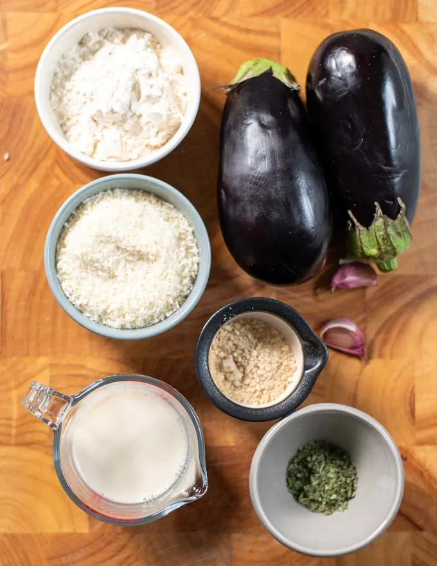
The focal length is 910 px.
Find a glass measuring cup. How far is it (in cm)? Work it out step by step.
Pixel: (69, 467)
Edge pixels: (25, 397), (204, 494)
Span in pixels = sqrt((204 - 25)**2 + (494 - 397)**2) = 204 px
Real span ~ 14.2 cm
Distance from the camera = focal length * real span / span in pixels = 910 * 14.2 / 204 = 63.3 cm
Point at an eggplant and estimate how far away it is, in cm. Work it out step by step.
Pixel: (366, 139)
Edge pixels: (349, 31), (387, 269)
Span in pixels = sqrt((387 - 349)**2 + (269 - 31)**2) = 241 px
Real span ~ 16.7 cm
Distance from the camera = focal length * real span / span in pixels = 910 * 16.7 / 241 = 63.1 cm
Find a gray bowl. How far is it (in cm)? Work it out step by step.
Pixel: (163, 195)
Edge pixels: (127, 339), (130, 173)
Span in pixels = sqrt((130 - 127)**2 + (339 - 173)**2) = 166 px
Real span ~ 11.6 cm
Distance from the camera = focal length * real span / span in pixels = 910 * 11.6 / 166 = 63.6 cm
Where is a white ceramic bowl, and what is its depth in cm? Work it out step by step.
Pixel: (98, 24)
Edge pixels: (35, 85), (198, 69)
Span in pixels = sqrt((198 - 35)**2 + (85 - 69)**2) = 164 px
Real span ~ 11.6 cm
Distance from the camera = focal length * real span / span in pixels = 910 * 11.6 / 164 = 64.4 cm
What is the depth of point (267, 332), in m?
0.673
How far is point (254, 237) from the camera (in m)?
0.630
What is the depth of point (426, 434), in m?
0.704
